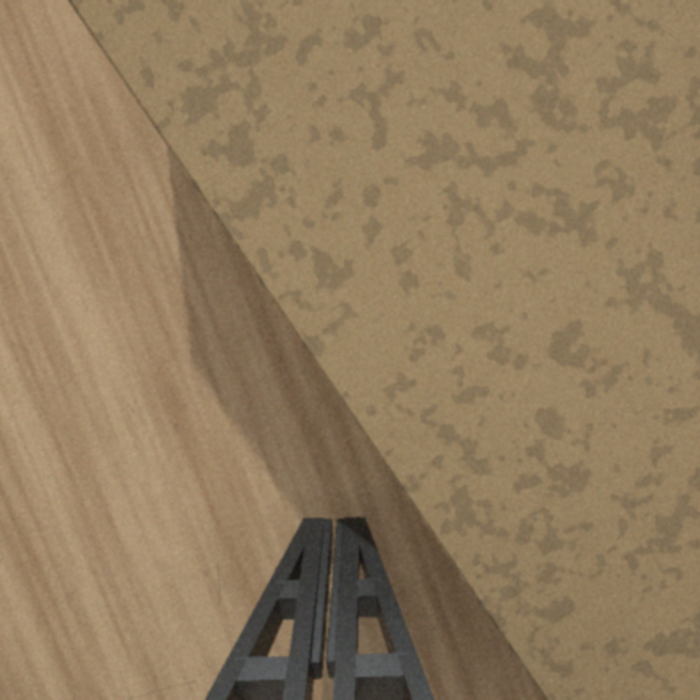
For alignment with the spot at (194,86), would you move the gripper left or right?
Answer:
Aligning the TCP with the spot at (194,86) requires a shift to the left.
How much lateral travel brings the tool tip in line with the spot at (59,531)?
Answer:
The left/right displacement of the spot at (59,531) relative to the tool tip is 74 millimeters left.
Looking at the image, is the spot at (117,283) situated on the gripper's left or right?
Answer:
From the hand's current position, the spot at (117,283) is to the left.
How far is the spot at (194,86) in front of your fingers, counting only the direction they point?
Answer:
The forward offset of the spot at (194,86) from the gripper's fingertips along the approach axis is 22 millimeters.
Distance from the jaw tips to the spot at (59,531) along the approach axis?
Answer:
The forward distance from the fingertips along the approach axis to the spot at (59,531) is 11 millimeters.
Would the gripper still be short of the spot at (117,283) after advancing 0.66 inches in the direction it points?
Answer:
yes
